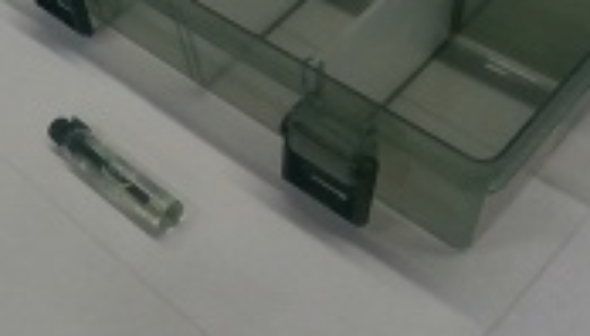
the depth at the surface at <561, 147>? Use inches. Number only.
8.4
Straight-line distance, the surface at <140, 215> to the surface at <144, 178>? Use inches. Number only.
0.4
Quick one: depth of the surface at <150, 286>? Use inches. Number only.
7.7
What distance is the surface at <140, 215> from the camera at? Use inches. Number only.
8.2
